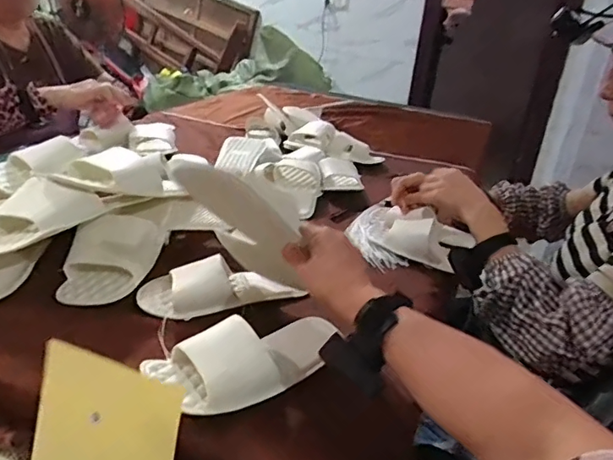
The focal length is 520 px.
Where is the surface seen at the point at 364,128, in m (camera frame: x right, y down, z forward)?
(0.197, -0.337, 1.737)

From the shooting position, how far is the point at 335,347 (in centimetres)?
51.1

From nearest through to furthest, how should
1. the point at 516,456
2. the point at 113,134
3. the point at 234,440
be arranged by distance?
1. the point at 516,456
2. the point at 234,440
3. the point at 113,134

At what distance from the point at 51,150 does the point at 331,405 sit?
567 mm

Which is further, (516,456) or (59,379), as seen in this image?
(59,379)

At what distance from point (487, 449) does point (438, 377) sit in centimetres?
7.0

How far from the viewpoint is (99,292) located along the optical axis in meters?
0.70

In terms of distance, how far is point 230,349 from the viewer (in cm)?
54.8

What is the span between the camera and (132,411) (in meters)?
0.50

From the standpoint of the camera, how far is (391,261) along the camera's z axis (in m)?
0.87

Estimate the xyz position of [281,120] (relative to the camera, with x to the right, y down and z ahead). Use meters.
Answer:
(-0.069, -0.305, 1.469)

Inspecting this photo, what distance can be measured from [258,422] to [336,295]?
147mm

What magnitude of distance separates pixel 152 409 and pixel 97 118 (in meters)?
0.99

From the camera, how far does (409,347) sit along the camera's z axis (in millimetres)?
464

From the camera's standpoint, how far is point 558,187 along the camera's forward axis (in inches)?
40.49

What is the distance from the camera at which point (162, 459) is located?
0.49m

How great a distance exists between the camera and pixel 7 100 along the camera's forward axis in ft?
3.57

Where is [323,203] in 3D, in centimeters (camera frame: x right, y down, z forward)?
(3.7, -5.6, 110.2)

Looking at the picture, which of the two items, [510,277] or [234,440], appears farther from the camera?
[510,277]

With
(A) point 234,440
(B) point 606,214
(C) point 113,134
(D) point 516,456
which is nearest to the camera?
(D) point 516,456

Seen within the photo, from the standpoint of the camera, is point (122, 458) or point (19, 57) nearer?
point (122, 458)

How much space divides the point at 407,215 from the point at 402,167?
0.41 metres

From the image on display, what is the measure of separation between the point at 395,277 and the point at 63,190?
49.8 cm
